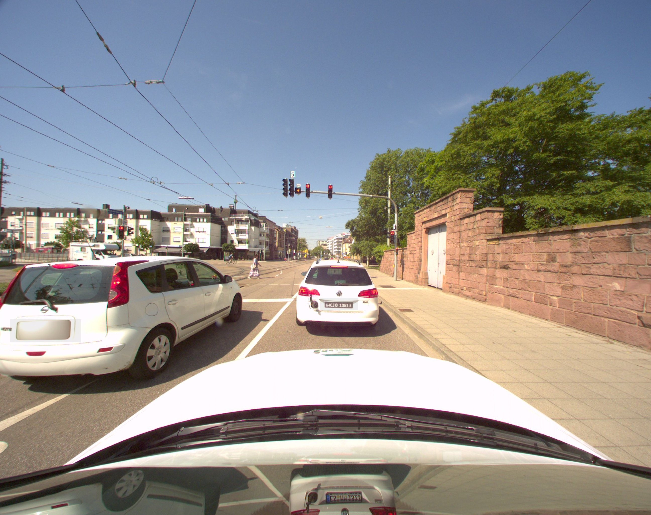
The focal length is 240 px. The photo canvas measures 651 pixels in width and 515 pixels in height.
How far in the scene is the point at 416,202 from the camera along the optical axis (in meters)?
24.8

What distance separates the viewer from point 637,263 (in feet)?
12.2

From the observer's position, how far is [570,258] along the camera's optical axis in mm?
4765

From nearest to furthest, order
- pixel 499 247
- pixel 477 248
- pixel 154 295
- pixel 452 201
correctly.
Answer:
pixel 154 295 → pixel 499 247 → pixel 477 248 → pixel 452 201

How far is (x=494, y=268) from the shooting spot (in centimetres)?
701

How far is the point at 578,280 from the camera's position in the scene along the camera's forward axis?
4589 millimetres

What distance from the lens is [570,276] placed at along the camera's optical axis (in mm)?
4763

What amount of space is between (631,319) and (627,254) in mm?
989

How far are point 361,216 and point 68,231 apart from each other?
6793cm

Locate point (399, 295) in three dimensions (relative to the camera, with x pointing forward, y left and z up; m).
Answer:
(9.02, -2.59, -1.45)

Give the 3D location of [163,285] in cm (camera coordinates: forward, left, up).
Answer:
(385, 264, -45)

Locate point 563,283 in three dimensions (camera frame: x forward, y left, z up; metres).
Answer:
(4.92, -4.71, -0.55)

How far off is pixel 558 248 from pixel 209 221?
72.0 metres

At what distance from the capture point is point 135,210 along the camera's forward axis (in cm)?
6260

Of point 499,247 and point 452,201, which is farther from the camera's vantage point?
point 452,201

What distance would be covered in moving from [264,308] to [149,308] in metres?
4.10

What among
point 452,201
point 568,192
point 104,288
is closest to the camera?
point 104,288

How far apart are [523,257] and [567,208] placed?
8.69m

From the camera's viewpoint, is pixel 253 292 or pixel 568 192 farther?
pixel 568 192

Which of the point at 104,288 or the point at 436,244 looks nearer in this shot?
the point at 104,288

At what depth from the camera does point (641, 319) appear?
362cm

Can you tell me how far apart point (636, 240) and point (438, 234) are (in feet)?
24.9

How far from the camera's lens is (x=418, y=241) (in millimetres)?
13053
